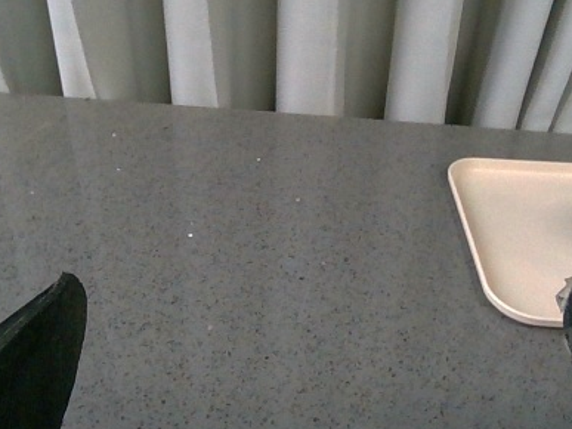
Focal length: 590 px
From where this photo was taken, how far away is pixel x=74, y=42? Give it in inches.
25.7 inches
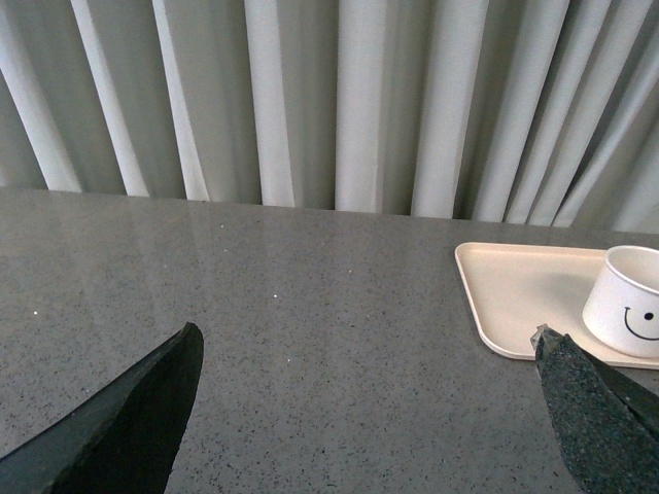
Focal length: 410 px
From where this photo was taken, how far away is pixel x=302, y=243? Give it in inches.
24.1 inches
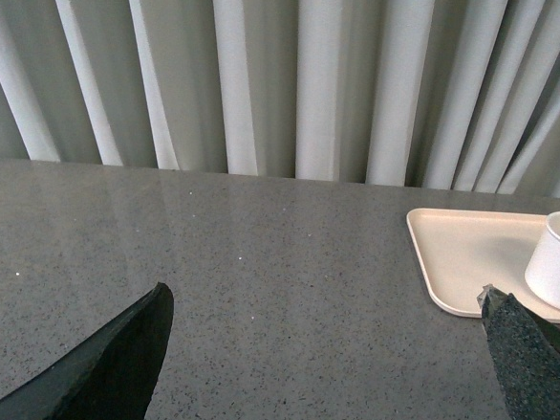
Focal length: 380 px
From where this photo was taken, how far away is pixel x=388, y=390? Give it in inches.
13.2 inches
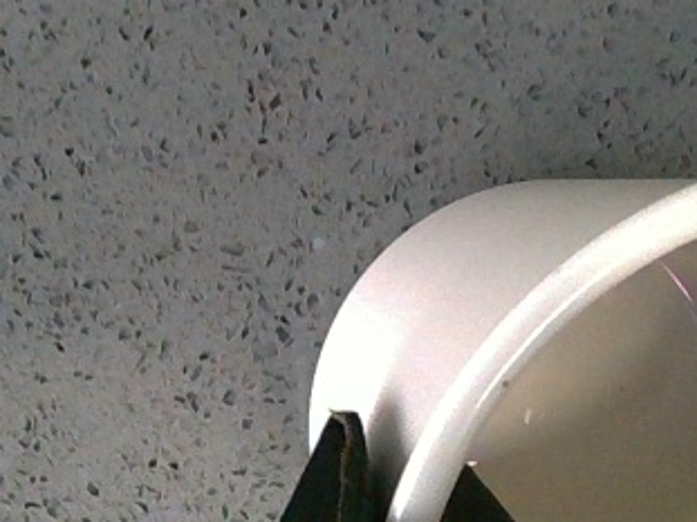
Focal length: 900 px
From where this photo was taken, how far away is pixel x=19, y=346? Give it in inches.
6.4 inches
